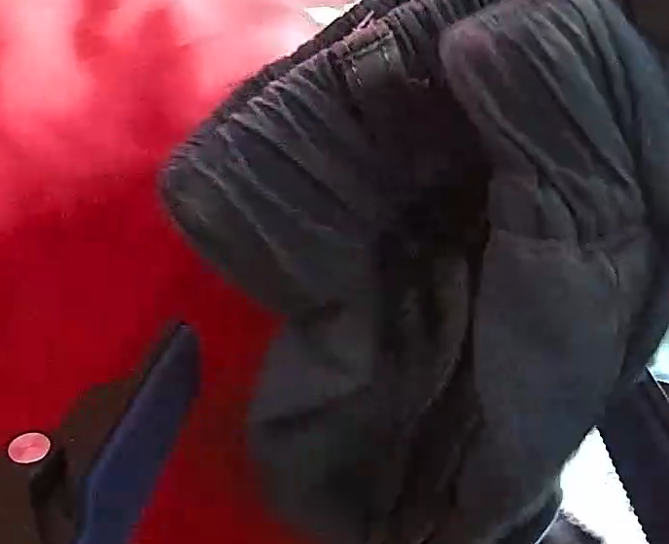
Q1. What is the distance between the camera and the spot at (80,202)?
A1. 13 centimeters.

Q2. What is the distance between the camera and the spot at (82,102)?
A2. 14 centimeters.

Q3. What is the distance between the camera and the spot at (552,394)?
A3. 9 centimeters.

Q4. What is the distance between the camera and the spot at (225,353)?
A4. 15 centimeters.

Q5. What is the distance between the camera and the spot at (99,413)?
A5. 9 centimeters.

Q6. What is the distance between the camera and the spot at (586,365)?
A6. 9 centimeters.

